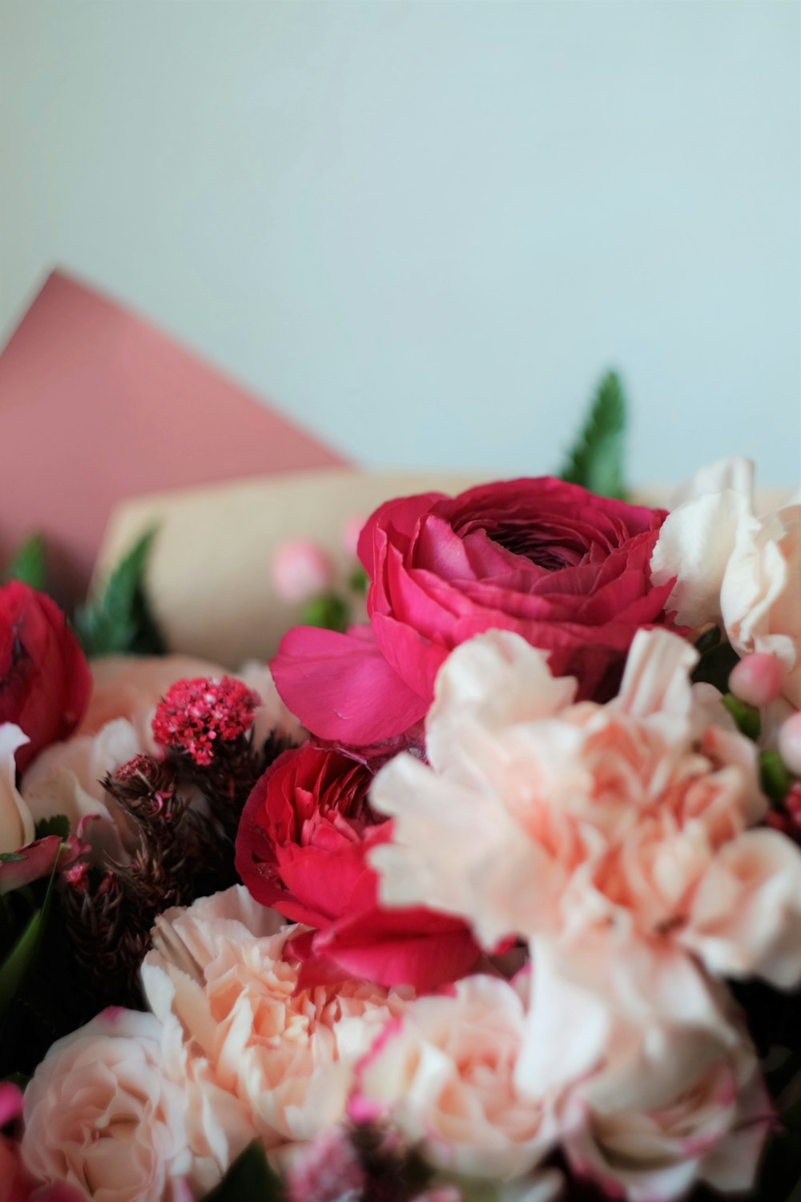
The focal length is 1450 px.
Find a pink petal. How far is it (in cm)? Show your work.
Pixel: (343, 687)
Opposite edges: (279, 651), (412, 725)
Size in pixels = √((412 - 279)² + (725 - 651)²) = 152 px
Physical size ≈ 3.2 cm
Distance = focal length × physical size / size in pixels = 1450 × 3.2 / 152 = 30.5 cm
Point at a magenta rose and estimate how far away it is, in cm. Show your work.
Pixel: (469, 593)
Opposite edges: (275, 679), (664, 517)
Size in pixels = √((664 - 275)² + (679 - 517)²) = 421 px
Physical size ≈ 8.6 cm
Distance = focal length × physical size / size in pixels = 1450 × 8.6 / 421 = 29.6 cm
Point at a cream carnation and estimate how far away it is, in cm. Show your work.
Pixel: (257, 1021)
Opposite edges: (171, 910), (339, 1119)
Size in pixels = √((339 - 171)² + (1119 - 910)²) = 268 px
Physical size ≈ 5.5 cm
Distance = focal length × physical size / size in pixels = 1450 × 5.5 / 268 = 29.8 cm
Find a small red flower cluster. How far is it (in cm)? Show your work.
Pixel: (204, 715)
Opposite edges: (154, 735), (257, 696)
Size in pixels = √((257 - 154)² + (735 - 696)²) = 110 px
Physical size ≈ 2.5 cm
Distance = focal length × physical size / size in pixels = 1450 × 2.5 / 110 = 33.0 cm
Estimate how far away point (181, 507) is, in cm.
49.3
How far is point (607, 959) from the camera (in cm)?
24.2
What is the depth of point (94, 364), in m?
0.49
